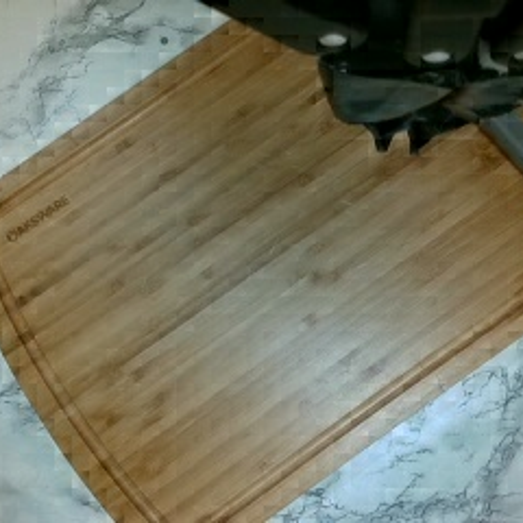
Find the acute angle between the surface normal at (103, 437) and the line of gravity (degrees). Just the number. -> 4
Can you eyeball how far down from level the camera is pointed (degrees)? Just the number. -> 81
